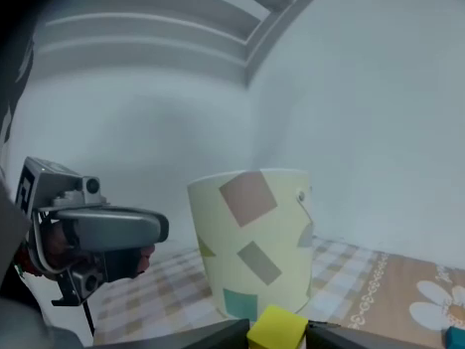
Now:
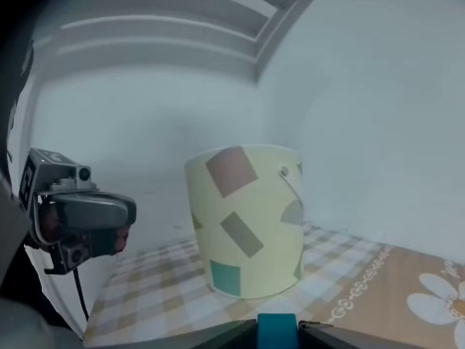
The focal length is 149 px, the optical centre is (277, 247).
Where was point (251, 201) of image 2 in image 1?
[270, 229]
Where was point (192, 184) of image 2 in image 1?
[200, 209]
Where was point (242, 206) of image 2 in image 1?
[261, 234]
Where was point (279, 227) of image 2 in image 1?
[296, 252]
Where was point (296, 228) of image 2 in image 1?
[309, 250]
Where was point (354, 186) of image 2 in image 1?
[350, 196]
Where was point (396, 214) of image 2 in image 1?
[391, 223]
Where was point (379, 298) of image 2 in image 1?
[385, 310]
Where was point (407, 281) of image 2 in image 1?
[407, 291]
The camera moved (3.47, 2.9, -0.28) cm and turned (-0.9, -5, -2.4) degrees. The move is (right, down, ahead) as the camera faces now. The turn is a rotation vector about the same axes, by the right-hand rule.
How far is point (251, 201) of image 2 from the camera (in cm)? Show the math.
Match in image 1: (270, 229)
Lens distortion: small
Corrected for the turn = (270, 229) rotated by (0.9, 5, 2.4) degrees = (284, 227)
Disparity in x = 284 − 251 = 33 px
Pixels from centre = 284 − 277 = 7 px
Depth = (focal length × move right − pixels from centre × move ahead) ÷ disparity = (149 × 3.47 − 7 × (-0.28)) ÷ 33 = (517.03 − (-1.96)) ÷ 33 = 518.99 ÷ 33 = 15.7 cm
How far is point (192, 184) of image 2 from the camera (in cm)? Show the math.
Match in image 1: (200, 209)
Lens distortion: too large to triangulate
Estimated depth ≈ 16.0 cm
